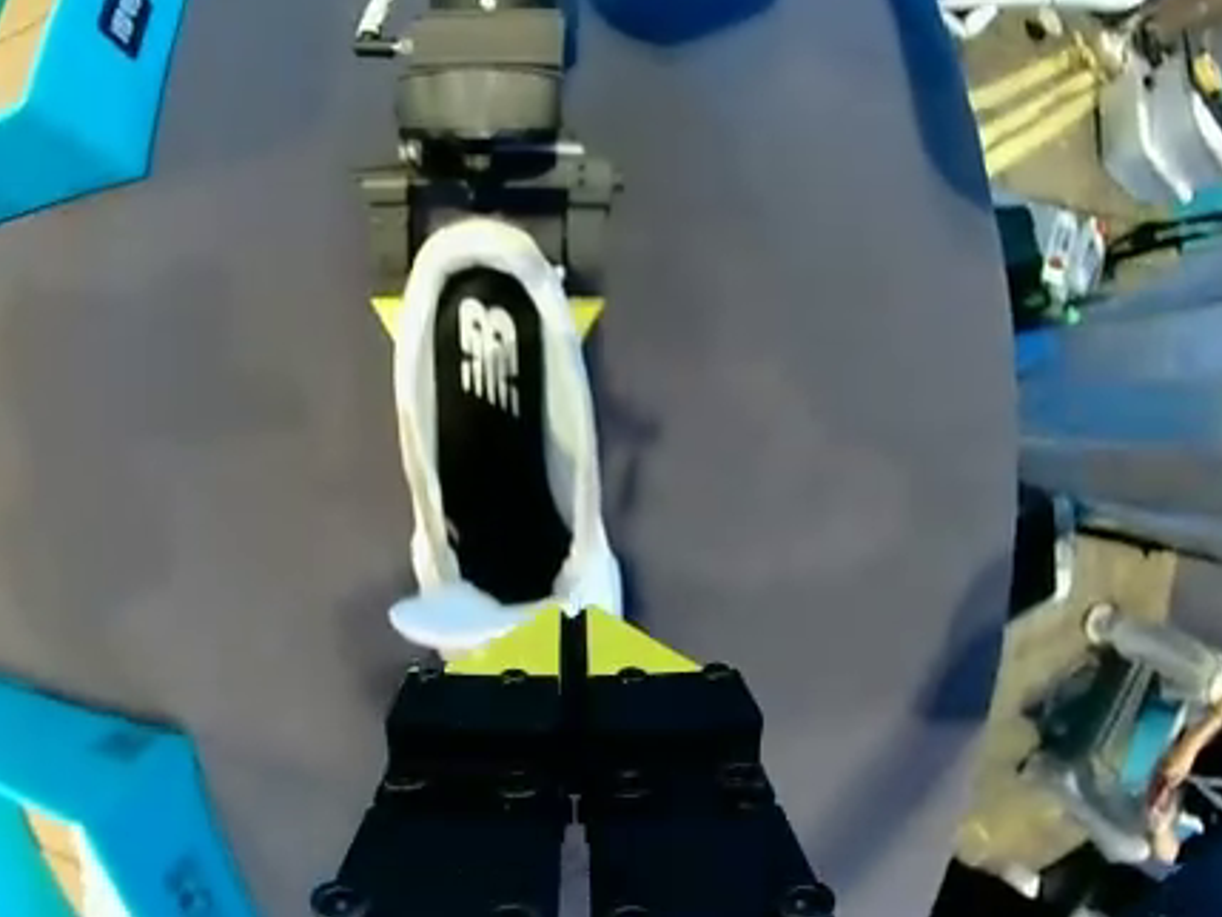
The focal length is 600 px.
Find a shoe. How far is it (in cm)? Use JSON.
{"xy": [488, 377], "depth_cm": 31.2}
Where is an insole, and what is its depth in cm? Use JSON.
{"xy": [482, 471], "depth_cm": 30.6}
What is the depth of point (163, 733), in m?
0.310
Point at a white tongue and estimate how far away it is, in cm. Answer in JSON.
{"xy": [451, 619], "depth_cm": 25.7}
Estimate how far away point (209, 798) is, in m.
0.316
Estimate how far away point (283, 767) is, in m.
0.324
